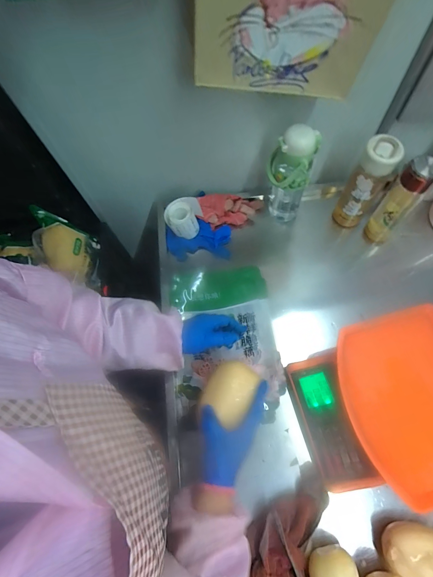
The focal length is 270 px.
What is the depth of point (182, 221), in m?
0.64
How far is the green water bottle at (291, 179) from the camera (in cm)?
63.0
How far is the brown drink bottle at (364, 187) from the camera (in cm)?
63.1
